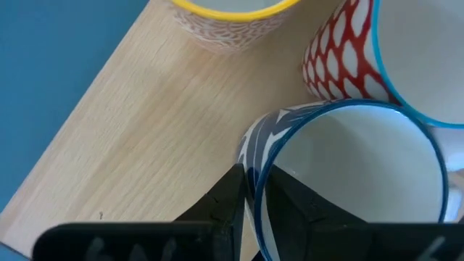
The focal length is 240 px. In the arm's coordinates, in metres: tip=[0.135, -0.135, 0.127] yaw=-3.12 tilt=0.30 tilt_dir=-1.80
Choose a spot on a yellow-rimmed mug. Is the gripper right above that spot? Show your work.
Yellow-rimmed mug: at (226, 24)
Spot straight below the gripper: (238, 149)
Error right in the image ≈ -0.014 m
Error up in the image ≈ 0.064 m
Image right, in the arm's axes = (cos(yaw), sin(yaw)) = (cos(-3.12), sin(-3.12)) = (-1.000, -0.022)
Image up, in the arm's axes = (-sin(yaw), cos(yaw)) = (0.022, -1.000)
Move = error right * image right + error up * image up = -0.014 * (-1.000, -0.022) + 0.064 * (0.022, -1.000) = (0.015, -0.064) m
New position = tip + move = (0.135, -0.135) + (0.015, -0.064) = (0.150, -0.199) m
Distance to move = sqrt(0.015^2 + (-0.064)^2) = 0.066 m
Lined up (within 0.02 m)? 0.066 >= 0.02, so no
